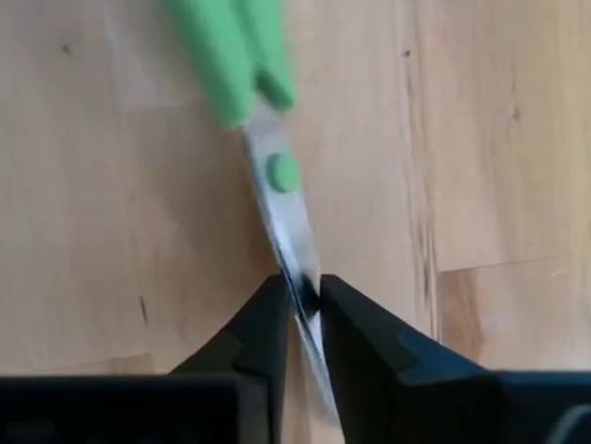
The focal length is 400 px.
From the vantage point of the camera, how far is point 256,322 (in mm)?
75

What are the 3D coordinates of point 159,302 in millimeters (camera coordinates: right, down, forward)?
(-38, 23, 110)

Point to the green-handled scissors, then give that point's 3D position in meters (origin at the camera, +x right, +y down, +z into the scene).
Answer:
(237, 74), at (-0.015, -0.039, 0.104)

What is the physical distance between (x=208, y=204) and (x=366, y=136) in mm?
49

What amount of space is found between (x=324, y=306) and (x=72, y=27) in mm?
98

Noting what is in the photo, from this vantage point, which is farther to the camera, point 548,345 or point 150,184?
point 548,345

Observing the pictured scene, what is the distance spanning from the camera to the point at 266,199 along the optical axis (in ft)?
0.348

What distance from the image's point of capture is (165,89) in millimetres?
106

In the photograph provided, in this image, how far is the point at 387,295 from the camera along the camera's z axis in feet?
0.397

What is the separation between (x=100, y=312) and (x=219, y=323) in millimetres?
33

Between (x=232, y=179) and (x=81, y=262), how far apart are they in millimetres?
47

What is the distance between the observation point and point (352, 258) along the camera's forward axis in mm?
119

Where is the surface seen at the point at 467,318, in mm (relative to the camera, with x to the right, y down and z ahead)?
(53, 30, 126)

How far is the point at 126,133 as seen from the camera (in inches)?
4.16

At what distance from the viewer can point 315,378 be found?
0.383ft

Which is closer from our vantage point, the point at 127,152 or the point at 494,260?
the point at 127,152

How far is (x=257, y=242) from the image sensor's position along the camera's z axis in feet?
0.363
